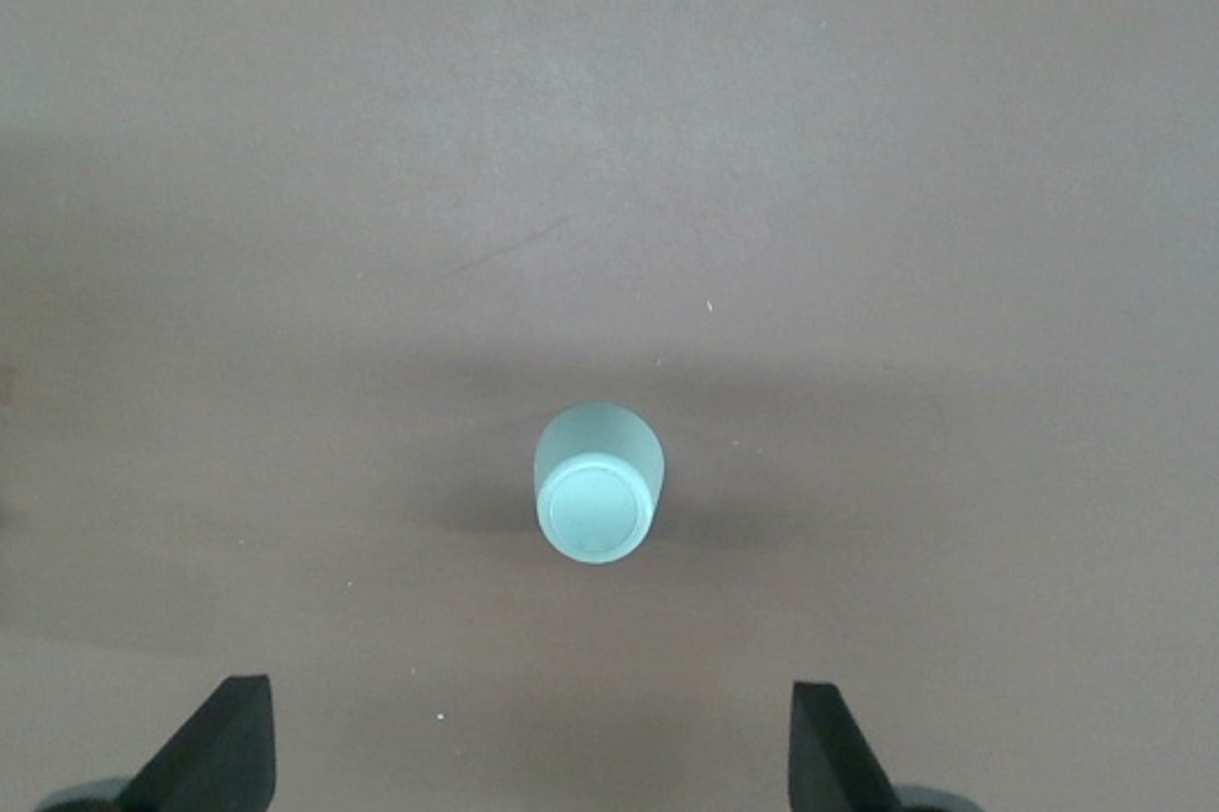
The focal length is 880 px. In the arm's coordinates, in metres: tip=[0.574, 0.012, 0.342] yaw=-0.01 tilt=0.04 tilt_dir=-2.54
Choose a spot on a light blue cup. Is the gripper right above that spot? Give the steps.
Light blue cup: at (601, 460)
Spot straight below the gripper: (592, 407)
Offset right in the image ~ 0.007 m
Offset up in the image ~ -0.014 m
Image right, in the arm's axes = (cos(yaw), sin(yaw)) = (cos(-0.01), sin(-0.01)) = (1.000, -0.010)
Image up, in the arm's axes = (-sin(yaw), cos(yaw)) = (0.010, 1.000)
Move = offset right * image right + offset up * image up = 0.007 * (1.000, -0.010) + (-0.014) * (0.010, 1.000) = (0.007, -0.014) m
New position = tip + move = (0.574, 0.012) + (0.007, -0.014) = (0.581, -0.002) m
Length of the move = sqrt(0.007**2 + (-0.014)**2) = 0.016 m
Lined up (within 0.02 m)? 0.016 < 0.02, so yes
